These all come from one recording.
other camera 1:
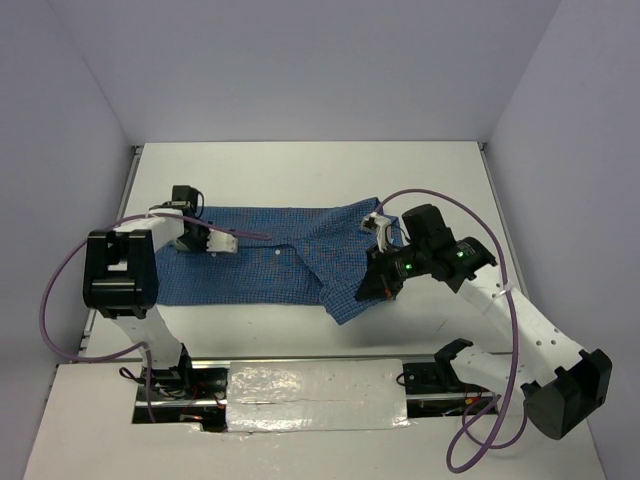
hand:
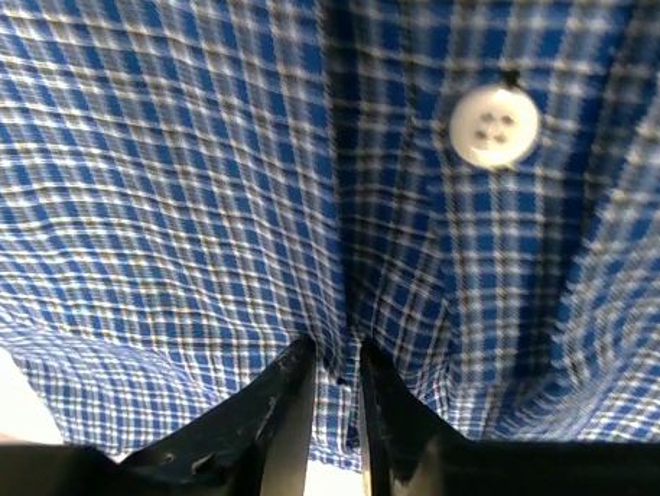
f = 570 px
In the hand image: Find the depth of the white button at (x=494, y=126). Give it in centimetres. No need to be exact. 9
